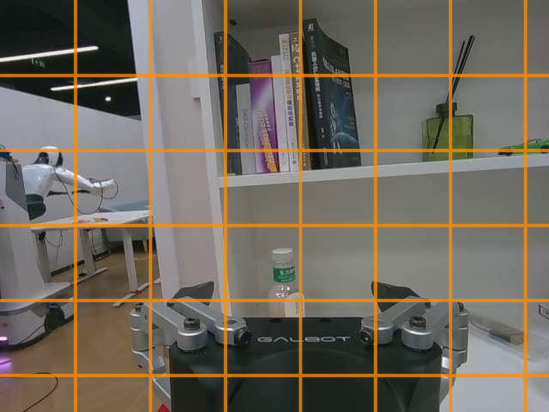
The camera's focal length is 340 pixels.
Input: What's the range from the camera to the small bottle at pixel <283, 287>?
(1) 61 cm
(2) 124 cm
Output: 1
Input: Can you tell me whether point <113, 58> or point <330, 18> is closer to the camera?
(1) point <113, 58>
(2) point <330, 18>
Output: 2
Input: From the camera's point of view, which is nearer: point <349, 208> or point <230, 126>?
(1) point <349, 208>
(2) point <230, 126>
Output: 2
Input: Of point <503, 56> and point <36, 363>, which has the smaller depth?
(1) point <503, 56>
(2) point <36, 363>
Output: 1
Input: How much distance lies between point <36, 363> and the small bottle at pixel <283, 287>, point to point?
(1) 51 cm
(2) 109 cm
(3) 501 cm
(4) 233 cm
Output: 4
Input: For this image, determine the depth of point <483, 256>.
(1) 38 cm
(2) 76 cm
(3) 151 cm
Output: 2
